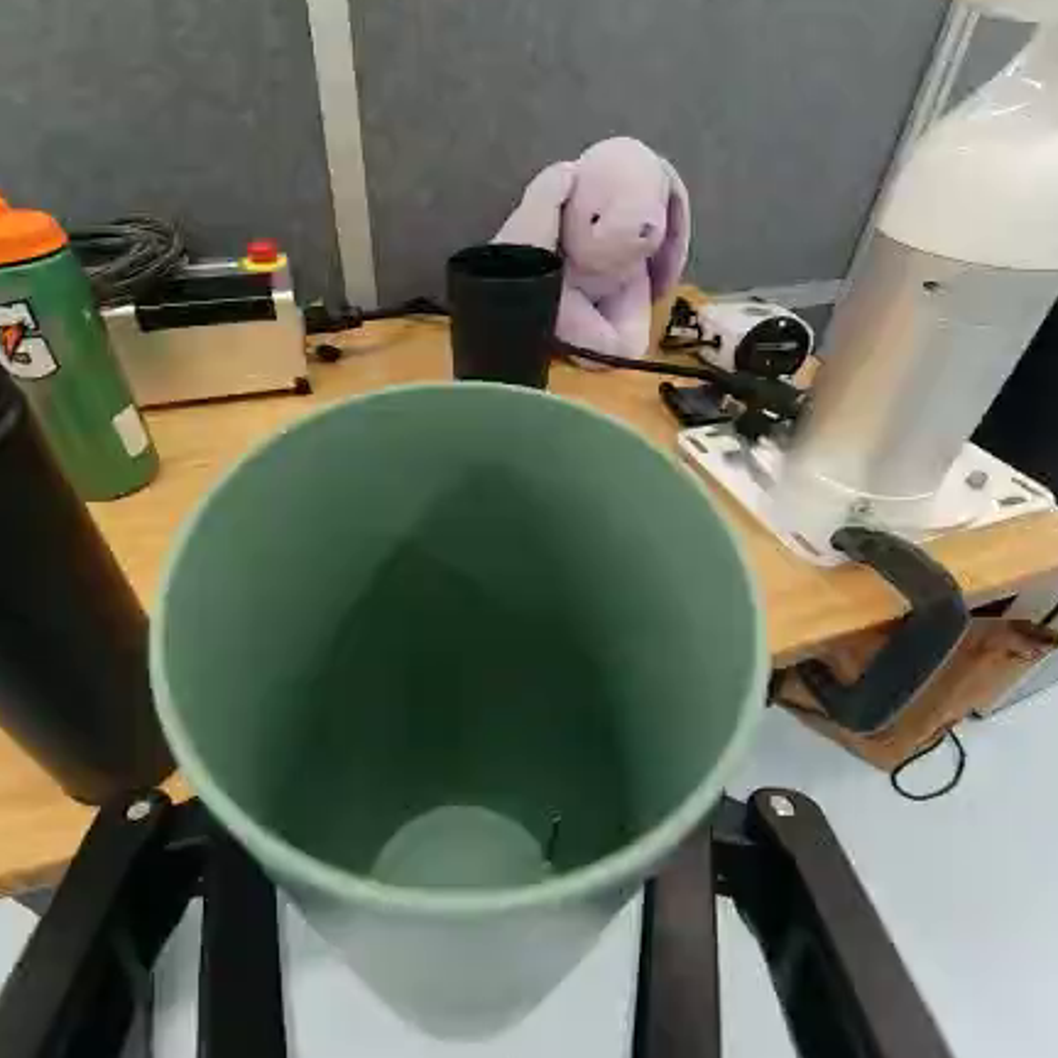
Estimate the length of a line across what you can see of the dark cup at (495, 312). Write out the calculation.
Physical size ≈ 7.6 cm
Edge pixels: (451, 307), (555, 319)
Size in pixels = √((555 − 451)² + (319 − 307)²) = 105 px
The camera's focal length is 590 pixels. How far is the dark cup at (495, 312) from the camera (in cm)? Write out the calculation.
Distance = focal length × physical size ÷ size in pixels = 590 × 7.6 ÷ 105 = 42.7 cm
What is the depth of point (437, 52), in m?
0.613
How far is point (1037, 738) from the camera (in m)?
1.077
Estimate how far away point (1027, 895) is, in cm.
88.0
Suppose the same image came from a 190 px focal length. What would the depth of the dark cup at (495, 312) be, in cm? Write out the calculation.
Distance = focal length × physical size ÷ size in pixels = 190 × 7.6 ÷ 105 = 13.8 cm
